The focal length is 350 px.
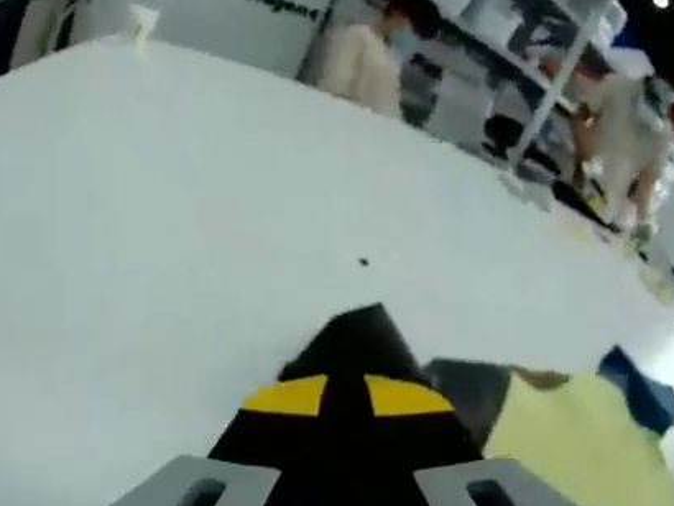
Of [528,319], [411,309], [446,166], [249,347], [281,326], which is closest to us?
[249,347]

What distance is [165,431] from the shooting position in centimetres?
12.9

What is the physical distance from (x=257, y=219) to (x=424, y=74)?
2.552 meters

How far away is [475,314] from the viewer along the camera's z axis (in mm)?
304

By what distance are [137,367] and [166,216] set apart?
125 mm

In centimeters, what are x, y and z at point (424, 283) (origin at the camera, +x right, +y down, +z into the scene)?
(7.9, 2.8, 30.8)

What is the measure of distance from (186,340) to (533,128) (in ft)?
8.292

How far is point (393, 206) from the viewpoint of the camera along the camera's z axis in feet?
1.341

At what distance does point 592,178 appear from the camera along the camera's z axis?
110.8 centimetres

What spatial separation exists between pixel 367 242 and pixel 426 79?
98.74 inches

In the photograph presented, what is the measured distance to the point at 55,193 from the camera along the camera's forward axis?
193 millimetres

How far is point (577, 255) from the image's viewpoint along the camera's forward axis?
0.648 metres

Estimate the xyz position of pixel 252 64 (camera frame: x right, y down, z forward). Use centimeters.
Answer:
(-59.0, -127.2, 209.1)

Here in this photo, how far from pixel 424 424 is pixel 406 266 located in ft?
0.801

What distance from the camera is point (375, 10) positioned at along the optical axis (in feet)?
6.497

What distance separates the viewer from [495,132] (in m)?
2.246

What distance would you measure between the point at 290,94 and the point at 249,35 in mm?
1832

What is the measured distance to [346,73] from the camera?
1.211 metres

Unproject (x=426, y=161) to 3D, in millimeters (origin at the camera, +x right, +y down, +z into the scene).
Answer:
(171, -172, 636)

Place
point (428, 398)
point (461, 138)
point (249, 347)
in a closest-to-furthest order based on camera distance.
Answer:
point (428, 398)
point (249, 347)
point (461, 138)

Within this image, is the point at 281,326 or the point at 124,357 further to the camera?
the point at 281,326

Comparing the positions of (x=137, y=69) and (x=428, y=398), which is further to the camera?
(x=137, y=69)

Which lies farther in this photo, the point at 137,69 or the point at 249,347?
the point at 137,69
